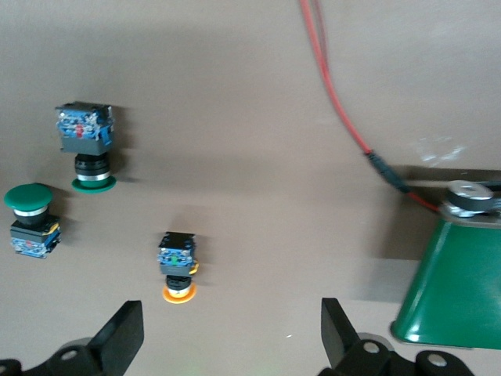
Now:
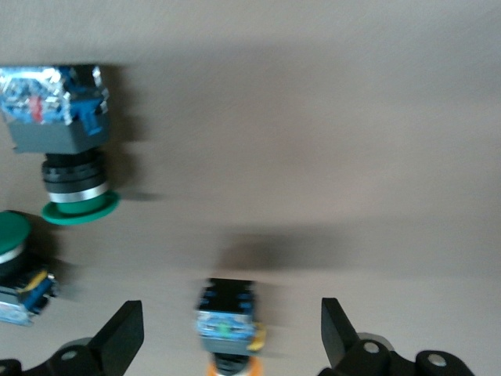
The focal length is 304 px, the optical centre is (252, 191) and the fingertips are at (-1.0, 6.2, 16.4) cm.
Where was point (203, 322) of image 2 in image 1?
[161, 255]
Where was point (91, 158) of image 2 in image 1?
[103, 157]
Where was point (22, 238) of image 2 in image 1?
[47, 201]
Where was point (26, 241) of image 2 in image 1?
[48, 204]
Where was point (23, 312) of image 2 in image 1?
[42, 248]
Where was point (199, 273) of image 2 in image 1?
[160, 228]
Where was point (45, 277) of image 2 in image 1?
[56, 228]
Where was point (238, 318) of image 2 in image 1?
[183, 252]
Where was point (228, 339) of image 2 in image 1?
[176, 266]
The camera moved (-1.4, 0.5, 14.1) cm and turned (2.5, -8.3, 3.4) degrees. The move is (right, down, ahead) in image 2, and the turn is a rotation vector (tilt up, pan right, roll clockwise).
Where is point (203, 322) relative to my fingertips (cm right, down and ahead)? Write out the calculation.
In image 1: (161, 255)
Lens distortion: small
Without the rotation = (161, 255) rotated by (-2.5, 8.3, -3.4) degrees = (211, 271)
Disparity in y = 271 - 322 = -51 px
Pixels from centre = 271 - 191 = 80 px
Depth = (focal length * move down - pixels from centre * move ahead) / disparity = (304 * 0.5 - 80 * 14.1) / (-51) = (152 - 1128) / (-51) = -976 / (-51) = 19.1 cm
Right of the camera = (x - centre x) * depth / focal length = (203 - 252) * 19.1 / 304 = -3.1 cm
Down from the camera = (y - centre y) * depth / focal length = (322 - 191) * 19.1 / 304 = 8.2 cm
Offset = (right, down, depth) - fingertips = (-3.1, 8.2, 19.1) - (-1.0, 6.2, 16.4) = (-2.1, 2.0, 2.7) cm
Between the fingers? no
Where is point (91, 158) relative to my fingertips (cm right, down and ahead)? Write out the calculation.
In image 1: (103, 157)
Lens distortion: small
Without the rotation = (103, 157) rotated by (-2.5, 8.3, -3.4) degrees = (153, 179)
Disparity in x = 153 - 91 = 62 px
Pixels from centre = 153 - 252 = -99 px
Depth = (focal length * move right - pixels from centre * move ahead) / disparity = (304 * (-1.4) - (-99) * 14.1) / 62 = (-425.6 - (-1395.9)) / 62 = 970.3 / 62 = 15.6 cm
Right of the camera = (x - centre x) * depth / focal length = (91 - 252) * 15.6 / 304 = -8.3 cm
Down from the camera = (y - centre y) * depth / focal length = (158 - 191) * 15.6 / 304 = -1.7 cm
Offset = (right, down, depth) - fingertips = (-8.3, -1.7, 15.6) - (-1.0, 6.2, 16.4) = (-7.3, -7.9, -0.8) cm
Between the fingers? no
